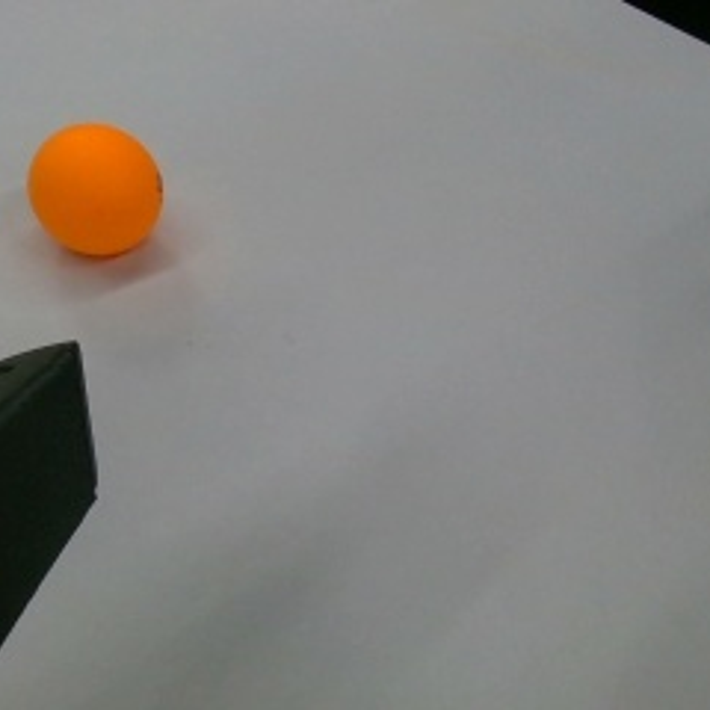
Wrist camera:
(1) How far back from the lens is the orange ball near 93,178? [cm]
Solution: 19 centimeters
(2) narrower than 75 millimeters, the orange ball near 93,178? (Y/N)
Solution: Y
